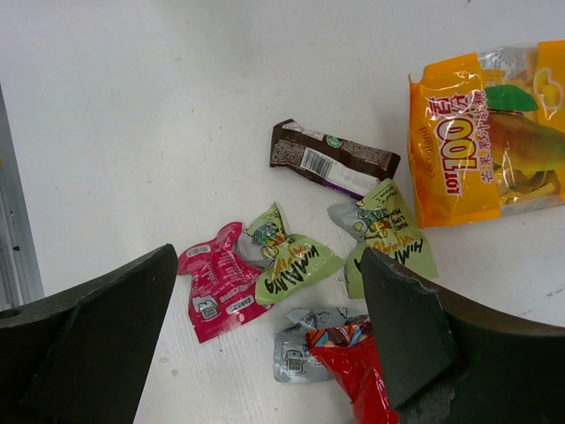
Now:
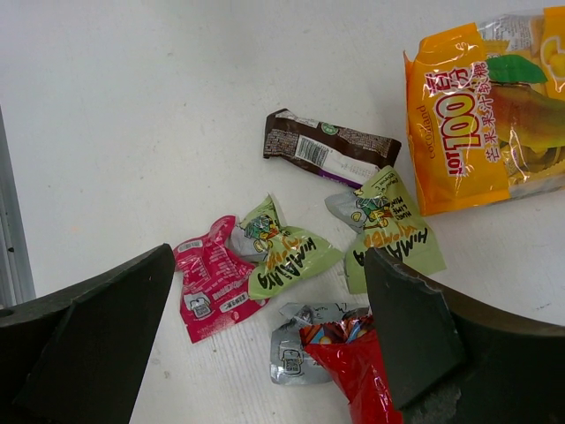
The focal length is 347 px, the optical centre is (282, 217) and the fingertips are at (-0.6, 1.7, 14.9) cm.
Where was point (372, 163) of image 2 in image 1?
[373, 176]
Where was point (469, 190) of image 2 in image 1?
[464, 208]
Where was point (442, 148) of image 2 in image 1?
[441, 169]
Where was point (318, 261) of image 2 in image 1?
[320, 267]
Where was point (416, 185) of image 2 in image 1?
[415, 199]
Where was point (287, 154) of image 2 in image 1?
[292, 165]
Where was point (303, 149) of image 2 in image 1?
[308, 160]
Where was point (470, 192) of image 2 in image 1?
[465, 210]
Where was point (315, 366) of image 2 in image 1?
[316, 365]
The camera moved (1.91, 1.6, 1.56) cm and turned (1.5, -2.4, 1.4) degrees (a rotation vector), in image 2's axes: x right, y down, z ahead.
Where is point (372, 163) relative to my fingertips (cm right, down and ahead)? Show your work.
Same point in image 1: (373, 176)
Lens distortion: small
Corrected for the turn = (373, 176) rotated by (-1.5, 2.4, -1.4) degrees = (387, 182)
Parallax in y = 182 - 163 = 19 px
Pixels from centre = 182 - 217 = -35 px
Depth = (focal length · move down - pixels from centre · move ahead) / parallax = (347 · 1.6 - (-35) · 1.56) / 19 = (555.2 - (-54.6)) / 19 = 609.8 / 19 = 32.1 cm
Right of the camera = (x - centre x) · depth / focal length = (372 - 282) · 32.1 / 347 = 8.3 cm
Down from the camera = (y - centre y) · depth / focal length = (163 - 217) · 32.1 / 347 = -5.0 cm
Offset = (right, down, depth) - fingertips = (8.3, -5.0, 32.1) - (-0.6, 1.7, 14.9) = (8.9, -6.7, 17.2) cm
Between the fingers? no
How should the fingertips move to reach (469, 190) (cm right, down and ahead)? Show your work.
Same point in image 1: (464, 208)
Lens distortion: small
Corrected for the turn = (464, 208) rotated by (-1.5, 2.4, -1.4) degrees = (483, 212)
Parallax in y = 212 - 190 = 22 px
Pixels from centre = 212 - 217 = -5 px
Depth = (focal length · move down - pixels from centre · move ahead) / parallax = (347 · 1.6 - (-5) · 1.56) / 22 = (555.2 - (-7.8)) / 22 = 563 / 22 = 25.6 cm
Right of the camera = (x - centre x) · depth / focal length = (469 - 282) · 25.6 / 347 = 13.8 cm
Down from the camera = (y - centre y) · depth / focal length = (190 - 217) · 25.6 / 347 = -2.0 cm
Offset = (right, down, depth) - fingertips = (13.8, -2.0, 25.6) - (-0.6, 1.7, 14.9) = (14.4, -3.7, 10.7) cm
Between the fingers? no
